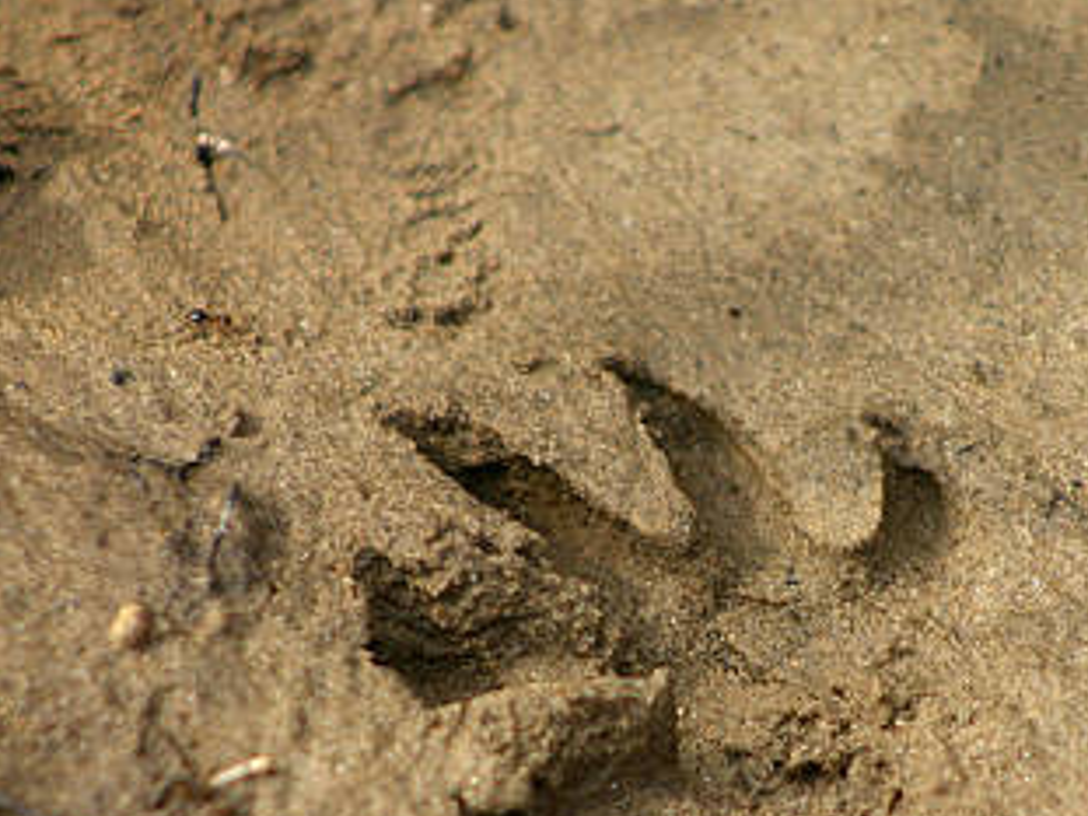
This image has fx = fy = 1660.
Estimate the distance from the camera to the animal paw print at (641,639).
19.7 centimetres
